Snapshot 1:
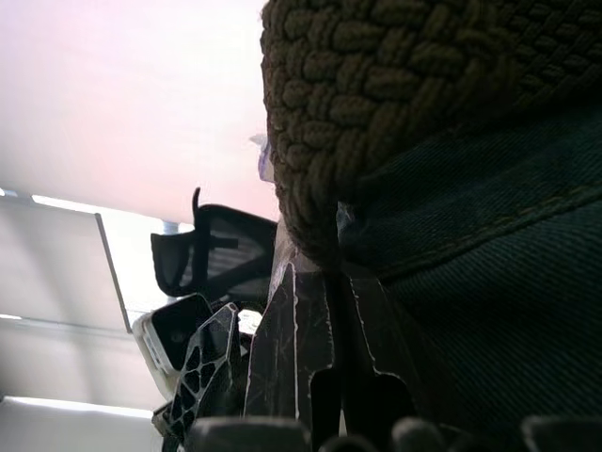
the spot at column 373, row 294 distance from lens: 7.2cm
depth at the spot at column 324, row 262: 7.9cm
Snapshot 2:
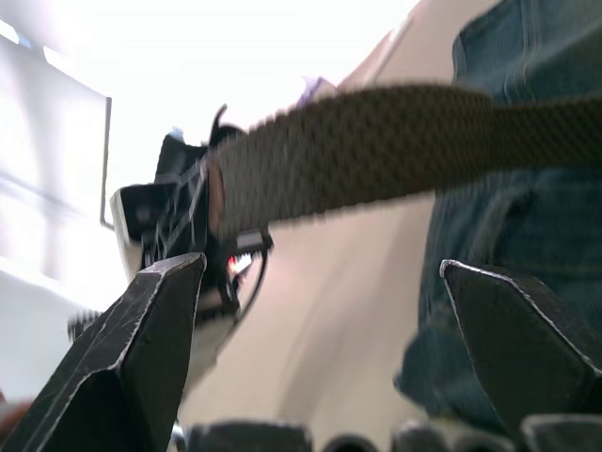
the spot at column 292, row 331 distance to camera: 37.6cm
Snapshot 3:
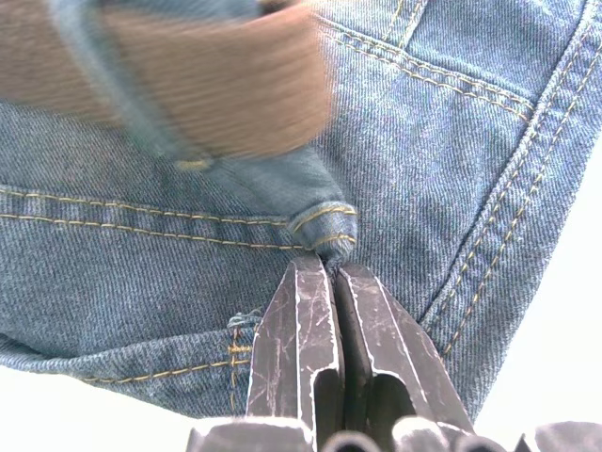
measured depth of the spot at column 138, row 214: 10.7cm
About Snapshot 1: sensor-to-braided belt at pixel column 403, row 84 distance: 6.0cm
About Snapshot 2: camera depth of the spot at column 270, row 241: 22.0cm
